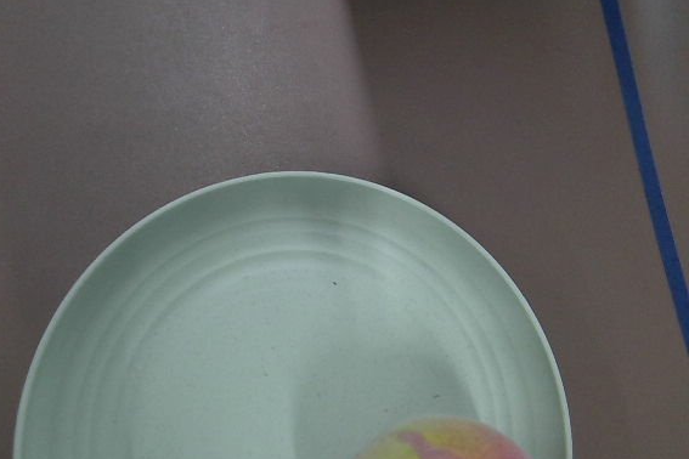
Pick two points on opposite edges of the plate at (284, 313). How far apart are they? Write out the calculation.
Actual span ≈ 21.7 cm
Opposite edges: (37, 352), (549, 352)
Span in the image = 549 - 37 = 512 px
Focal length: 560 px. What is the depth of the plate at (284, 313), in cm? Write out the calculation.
Distance = focal length × actual span / span in the image = 560 × 21.7 / 512 = 23.7 cm
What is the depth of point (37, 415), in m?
0.22
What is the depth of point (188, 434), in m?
0.24
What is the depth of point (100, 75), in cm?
27.8
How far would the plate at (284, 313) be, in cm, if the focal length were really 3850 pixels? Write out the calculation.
Distance = focal length × actual span / span in the image = 3850 × 21.7 / 512 = 163.2 cm
